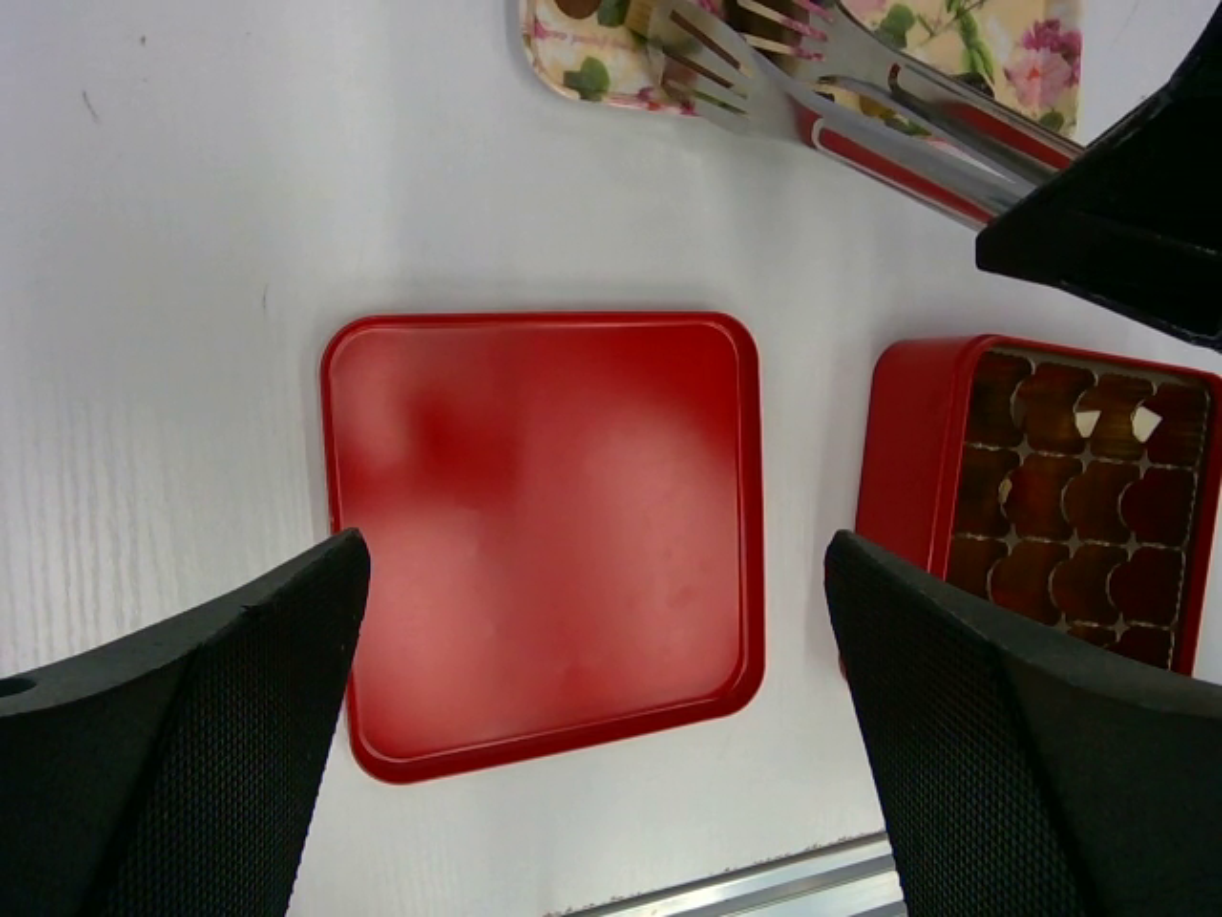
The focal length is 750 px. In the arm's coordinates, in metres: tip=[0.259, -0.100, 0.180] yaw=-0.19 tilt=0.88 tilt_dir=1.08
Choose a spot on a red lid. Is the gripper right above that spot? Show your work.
Red lid: pixel (545, 476)
Going straight down, the gripper lands at: (458, 489)
Offset right in the picture ≈ 0.037 m
Offset up in the picture ≈ 0.005 m
Picture right, in the arm's axes = (cos(yaw), sin(yaw)) = (cos(-0.19), sin(-0.19)) = (0.982, -0.189)
Picture up, in the arm's axes = (-sin(yaw), cos(yaw)) = (0.189, 0.982)
Move = offset right × picture right + offset up × picture up = 0.037 × (0.982, -0.189) + 0.005 × (0.189, 0.982) = (0.037, -0.002) m
New position = tip + move = (0.259, -0.100) + (0.037, -0.002) = (0.296, -0.102) m
Length of the move = √(0.037² + (-0.002)²) = 0.037 m
Lined up (within 0.02 m)? 0.037 ≥ 0.02, so no
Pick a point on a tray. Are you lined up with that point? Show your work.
Tray: pixel (1020, 46)
Going straight down, the gripper lands at: (458, 489)
Offset right in the picture ≈ 0.288 m
Offset up in the picture ≈ 0.223 m
Picture right, in the arm's axes = (cos(yaw), sin(yaw)) = (cos(-0.19), sin(-0.19)) = (0.982, -0.189)
Picture up, in the arm's axes = (-sin(yaw), cos(yaw)) = (0.189, 0.982)
Move = offset right × picture right + offset up × picture up = 0.288 × (0.982, -0.189) + 0.223 × (0.189, 0.982) = (0.325, 0.165) m
New position = tip + move = (0.259, -0.100) + (0.325, 0.165) = (0.584, 0.065) m
Length of the move = √(0.325² + 0.165²) = 0.364 m
Lined up (within 0.02 m)? 0.364 ≥ 0.02, so no
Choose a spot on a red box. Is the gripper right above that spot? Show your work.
Red box: pixel (1041, 505)
Going straight down, the gripper lands at: (458, 489)
Offset right in the picture ≈ 0.273 m
Offset up in the picture ≈ -0.011 m
Picture right, in the arm's axes = (cos(yaw), sin(yaw)) = (cos(-0.19), sin(-0.19)) = (0.982, -0.189)
Picture up, in the arm's axes = (-sin(yaw), cos(yaw)) = (0.189, 0.982)
Move = offset right × picture right + offset up × picture up = 0.273 × (0.982, -0.189) + (-0.011) × (0.189, 0.982) = (0.266, -0.062) m
New position = tip + move = (0.259, -0.100) + (0.266, -0.062) = (0.525, -0.162) m
Length of the move = √(0.266² + (-0.062)²) = 0.273 m
Lined up (within 0.02 m)? 0.273 ≥ 0.02, so no
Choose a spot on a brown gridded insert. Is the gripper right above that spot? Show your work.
Brown gridded insert: pixel (1083, 453)
Going straight down, the gripper lands at: (458, 489)
Offset right in the picture ≈ 0.300 m
Offset up in the picture ≈ 0.014 m
Picture right, in the arm's axes = (cos(yaw), sin(yaw)) = (cos(-0.19), sin(-0.19)) = (0.982, -0.189)
Picture up, in the arm's axes = (-sin(yaw), cos(yaw)) = (0.189, 0.982)
Move = offset right × picture right + offset up × picture up = 0.300 × (0.982, -0.189) + 0.014 × (0.189, 0.982) = (0.297, -0.043) m
New position = tip + move = (0.259, -0.100) + (0.297, -0.043) = (0.556, -0.143) m
Length of the move = √(0.297² + (-0.043)²) = 0.300 m
Lined up (within 0.02 m)? 0.300 ≥ 0.02, so no
